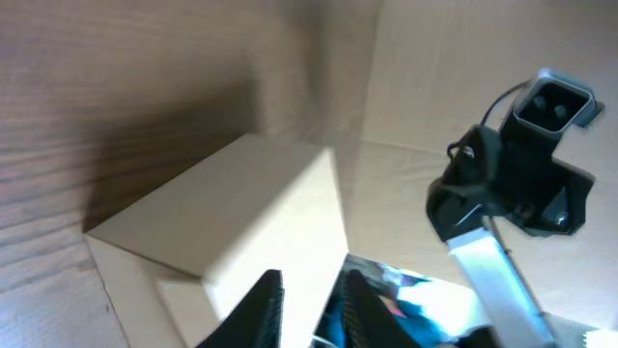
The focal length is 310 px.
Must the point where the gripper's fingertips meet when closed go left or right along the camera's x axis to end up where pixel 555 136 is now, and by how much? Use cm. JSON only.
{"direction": "right", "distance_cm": 21.7}

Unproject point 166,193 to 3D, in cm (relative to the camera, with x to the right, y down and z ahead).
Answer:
(-11.4, 1.5, 24.7)

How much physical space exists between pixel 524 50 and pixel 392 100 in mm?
333

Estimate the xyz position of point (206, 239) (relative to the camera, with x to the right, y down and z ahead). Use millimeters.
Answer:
(-67, 41, 198)

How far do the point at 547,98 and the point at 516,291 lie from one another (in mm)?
257

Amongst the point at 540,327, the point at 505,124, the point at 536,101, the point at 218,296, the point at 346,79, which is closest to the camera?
the point at 218,296

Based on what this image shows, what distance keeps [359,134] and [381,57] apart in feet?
0.743

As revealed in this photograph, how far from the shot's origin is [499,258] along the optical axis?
39.1cm

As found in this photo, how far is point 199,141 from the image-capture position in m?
0.292

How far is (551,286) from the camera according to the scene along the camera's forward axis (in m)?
0.843

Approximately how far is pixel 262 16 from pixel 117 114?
0.206 m

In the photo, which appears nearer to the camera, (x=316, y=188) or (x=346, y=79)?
(x=316, y=188)

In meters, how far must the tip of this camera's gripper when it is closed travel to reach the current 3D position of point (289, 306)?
0.185

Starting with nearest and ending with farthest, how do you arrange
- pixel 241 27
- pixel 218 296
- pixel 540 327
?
pixel 218 296 → pixel 241 27 → pixel 540 327

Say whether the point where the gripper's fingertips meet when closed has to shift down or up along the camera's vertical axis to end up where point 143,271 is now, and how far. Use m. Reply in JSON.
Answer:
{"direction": "down", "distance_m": 0.026}

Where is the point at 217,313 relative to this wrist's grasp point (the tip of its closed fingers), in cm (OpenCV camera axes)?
(-5.3, 4.7, 8.5)

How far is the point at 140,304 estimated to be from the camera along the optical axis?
21.6 centimetres

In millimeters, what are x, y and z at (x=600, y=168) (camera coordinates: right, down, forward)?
(696, -14, 748)

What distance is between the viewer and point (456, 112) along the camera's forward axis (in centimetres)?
84.4

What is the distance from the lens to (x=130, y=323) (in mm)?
239

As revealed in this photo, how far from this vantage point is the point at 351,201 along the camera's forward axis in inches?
40.39

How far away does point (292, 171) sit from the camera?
0.899 feet

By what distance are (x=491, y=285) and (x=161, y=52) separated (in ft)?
1.482

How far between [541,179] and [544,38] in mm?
655

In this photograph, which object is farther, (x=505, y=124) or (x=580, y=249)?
(x=580, y=249)

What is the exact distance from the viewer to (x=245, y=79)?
343 millimetres

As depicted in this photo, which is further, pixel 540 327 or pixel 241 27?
pixel 540 327
